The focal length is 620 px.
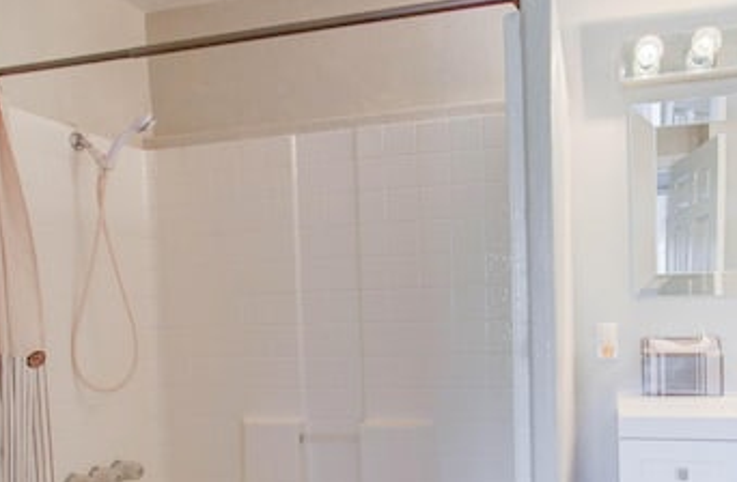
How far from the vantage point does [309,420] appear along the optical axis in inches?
86.9

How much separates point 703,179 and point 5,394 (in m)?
2.18

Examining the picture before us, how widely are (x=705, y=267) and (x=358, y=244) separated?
1176mm

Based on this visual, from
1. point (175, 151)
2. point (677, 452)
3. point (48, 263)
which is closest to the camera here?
point (677, 452)

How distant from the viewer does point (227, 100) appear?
2.47 metres

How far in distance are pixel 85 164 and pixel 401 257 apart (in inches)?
43.6

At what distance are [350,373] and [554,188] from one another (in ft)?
3.66

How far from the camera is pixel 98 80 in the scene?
7.52ft

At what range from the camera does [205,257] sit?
2.36 meters

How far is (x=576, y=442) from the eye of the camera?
2015 mm

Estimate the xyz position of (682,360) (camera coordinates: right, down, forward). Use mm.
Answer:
(1028, 396, 1967)

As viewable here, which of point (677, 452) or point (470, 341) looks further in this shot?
point (470, 341)

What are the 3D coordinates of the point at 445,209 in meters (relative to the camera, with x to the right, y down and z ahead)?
(0.26, -0.10, 2.12)

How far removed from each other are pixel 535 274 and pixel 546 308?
0.25ft

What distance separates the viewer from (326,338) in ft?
7.25

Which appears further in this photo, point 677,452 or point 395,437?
point 395,437

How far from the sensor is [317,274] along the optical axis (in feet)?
7.34

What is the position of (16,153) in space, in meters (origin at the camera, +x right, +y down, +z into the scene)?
(-1.02, -0.24, 1.83)

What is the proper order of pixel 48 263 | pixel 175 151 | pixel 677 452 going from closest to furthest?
pixel 677 452, pixel 48 263, pixel 175 151

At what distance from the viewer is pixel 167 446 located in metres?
2.33

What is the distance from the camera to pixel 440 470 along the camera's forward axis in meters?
2.05

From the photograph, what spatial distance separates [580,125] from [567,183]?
339 millimetres

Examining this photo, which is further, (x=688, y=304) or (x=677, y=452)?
(x=688, y=304)
